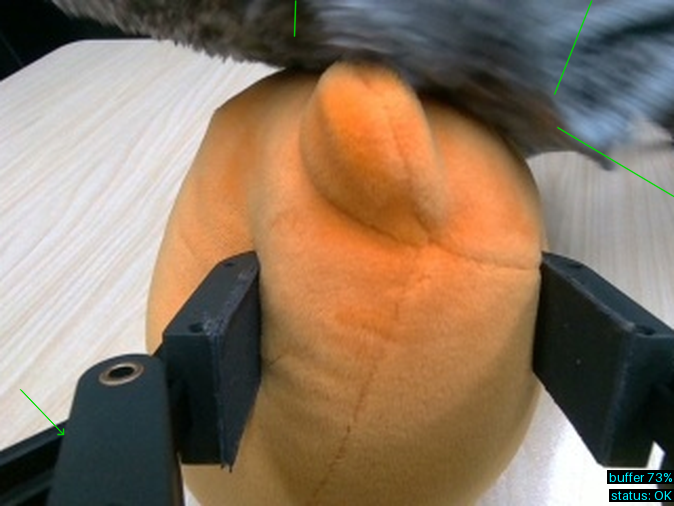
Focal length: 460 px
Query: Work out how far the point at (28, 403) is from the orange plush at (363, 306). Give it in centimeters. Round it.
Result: 19cm
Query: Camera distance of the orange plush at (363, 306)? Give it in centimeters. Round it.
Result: 8cm
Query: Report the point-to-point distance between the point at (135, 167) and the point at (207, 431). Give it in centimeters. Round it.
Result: 29cm
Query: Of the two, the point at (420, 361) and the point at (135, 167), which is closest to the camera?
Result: The point at (420, 361)
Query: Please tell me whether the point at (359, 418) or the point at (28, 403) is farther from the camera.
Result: The point at (28, 403)
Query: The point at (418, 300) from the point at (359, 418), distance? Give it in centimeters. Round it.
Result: 2cm
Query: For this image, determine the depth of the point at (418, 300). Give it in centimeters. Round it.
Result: 8cm
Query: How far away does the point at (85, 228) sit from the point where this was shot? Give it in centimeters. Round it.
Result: 28cm
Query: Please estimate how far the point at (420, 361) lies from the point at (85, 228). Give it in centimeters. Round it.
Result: 27cm
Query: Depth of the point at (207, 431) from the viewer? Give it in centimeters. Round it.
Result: 7cm
